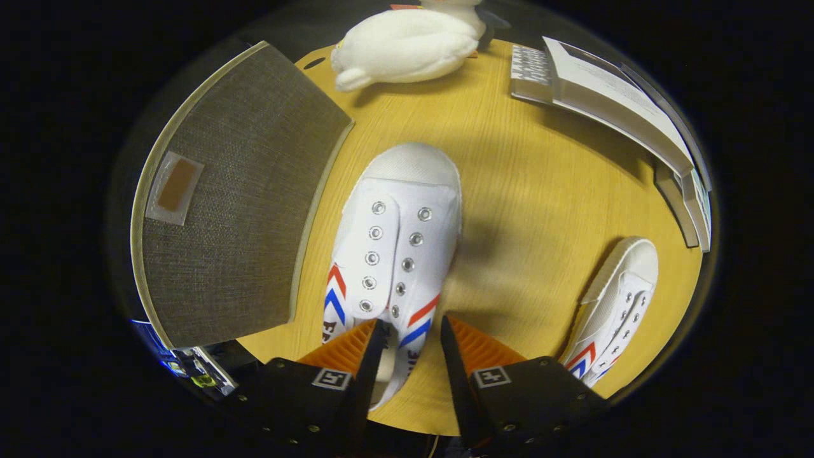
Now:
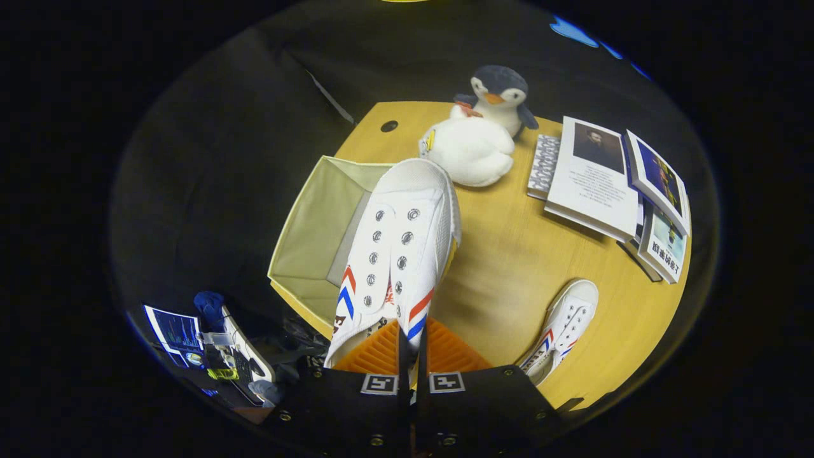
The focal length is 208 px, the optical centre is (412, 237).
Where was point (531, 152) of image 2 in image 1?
[506, 61]
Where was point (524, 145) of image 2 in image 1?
[495, 56]
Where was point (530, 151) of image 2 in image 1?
[504, 60]
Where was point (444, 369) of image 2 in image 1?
on the gripper
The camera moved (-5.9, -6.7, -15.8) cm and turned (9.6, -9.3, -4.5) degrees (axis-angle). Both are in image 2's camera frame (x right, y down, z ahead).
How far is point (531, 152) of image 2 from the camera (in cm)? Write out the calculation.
Match in image 1: (506, 61)
Lens distortion: too large to triangulate
Depth ≈ 38.2 cm
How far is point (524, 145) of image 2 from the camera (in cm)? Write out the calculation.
Match in image 1: (495, 56)
Lens distortion: too large to triangulate
Depth ≈ 39.2 cm
